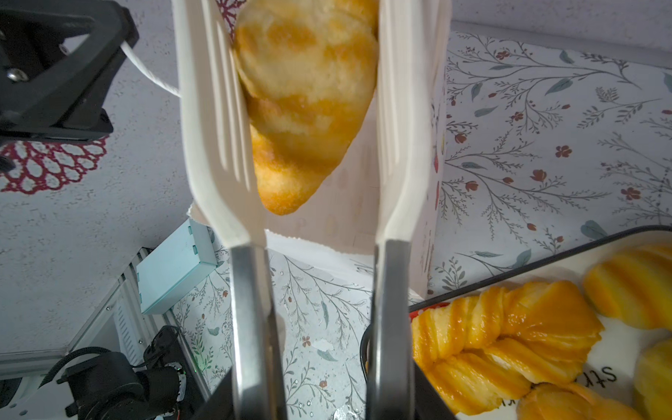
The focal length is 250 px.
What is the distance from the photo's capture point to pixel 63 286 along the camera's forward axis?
49.8cm

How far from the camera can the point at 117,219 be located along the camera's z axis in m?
0.511

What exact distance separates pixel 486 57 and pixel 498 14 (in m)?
0.084

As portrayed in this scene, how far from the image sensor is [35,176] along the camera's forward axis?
0.393 metres

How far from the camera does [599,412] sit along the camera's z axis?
0.213 meters

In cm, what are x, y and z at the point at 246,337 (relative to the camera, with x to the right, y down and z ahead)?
(-2.1, 2.9, 5.9)

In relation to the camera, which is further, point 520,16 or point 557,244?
point 520,16

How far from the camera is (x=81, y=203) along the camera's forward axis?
1.490 ft

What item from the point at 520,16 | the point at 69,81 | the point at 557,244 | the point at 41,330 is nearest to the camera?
the point at 69,81

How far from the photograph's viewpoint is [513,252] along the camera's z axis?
30.6 cm

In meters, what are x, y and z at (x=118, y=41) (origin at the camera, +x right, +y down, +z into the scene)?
(-0.130, -0.094, 0.142)

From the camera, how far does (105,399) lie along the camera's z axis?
11.33 inches

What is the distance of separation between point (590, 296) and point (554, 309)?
4.5 cm

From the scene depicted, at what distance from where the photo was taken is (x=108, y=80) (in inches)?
6.09

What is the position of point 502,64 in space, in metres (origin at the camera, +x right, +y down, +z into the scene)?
(0.255, -0.209, 0.391)

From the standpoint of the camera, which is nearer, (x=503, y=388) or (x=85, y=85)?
(x=85, y=85)

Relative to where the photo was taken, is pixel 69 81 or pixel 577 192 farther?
pixel 577 192

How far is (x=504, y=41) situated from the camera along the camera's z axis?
40.2 cm

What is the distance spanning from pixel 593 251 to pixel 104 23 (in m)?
0.448

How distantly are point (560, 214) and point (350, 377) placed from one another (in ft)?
1.033

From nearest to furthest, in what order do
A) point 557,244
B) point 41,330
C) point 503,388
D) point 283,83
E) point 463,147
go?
point 283,83 → point 503,388 → point 557,244 → point 463,147 → point 41,330

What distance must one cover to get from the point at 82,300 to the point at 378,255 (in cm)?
77.4

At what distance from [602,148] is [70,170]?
79.9cm
